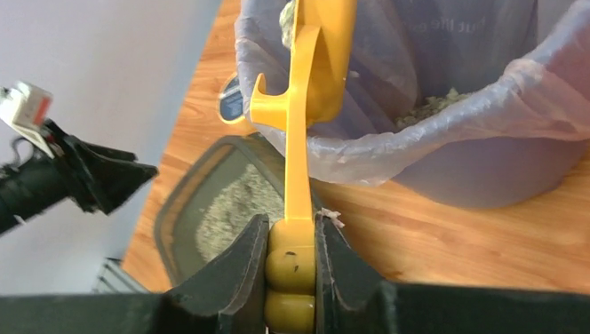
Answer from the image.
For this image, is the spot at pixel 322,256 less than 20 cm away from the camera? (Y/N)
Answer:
Y.
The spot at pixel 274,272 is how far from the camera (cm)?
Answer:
About 11.1 cm.
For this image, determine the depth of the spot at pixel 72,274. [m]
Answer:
About 0.796 m.
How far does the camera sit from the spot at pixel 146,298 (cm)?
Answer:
About 3.4 cm.
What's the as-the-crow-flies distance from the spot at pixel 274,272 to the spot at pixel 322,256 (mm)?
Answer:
About 20 mm.
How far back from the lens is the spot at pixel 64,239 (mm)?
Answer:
About 771 mm.
